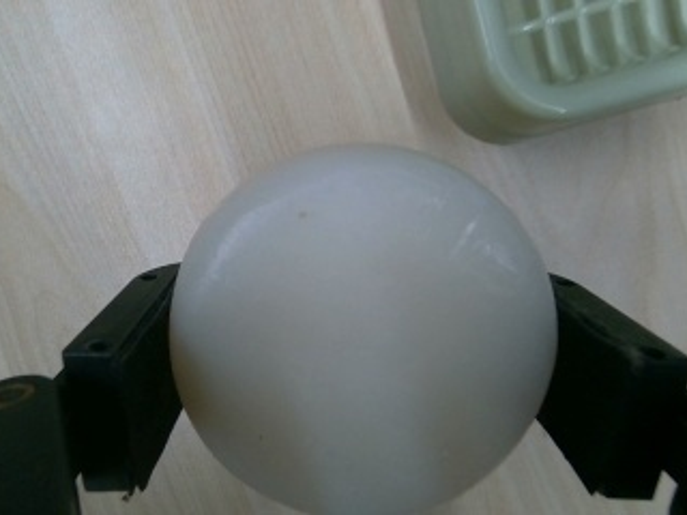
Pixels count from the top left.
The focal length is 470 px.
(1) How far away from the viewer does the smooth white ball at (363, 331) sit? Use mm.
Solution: 71 mm
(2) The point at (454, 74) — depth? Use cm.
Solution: 12.2 cm
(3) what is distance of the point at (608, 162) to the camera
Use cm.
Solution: 15.1 cm
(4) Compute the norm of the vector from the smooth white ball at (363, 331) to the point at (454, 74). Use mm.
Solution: 82 mm
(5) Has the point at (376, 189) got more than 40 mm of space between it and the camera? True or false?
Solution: true
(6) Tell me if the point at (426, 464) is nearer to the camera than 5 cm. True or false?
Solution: false
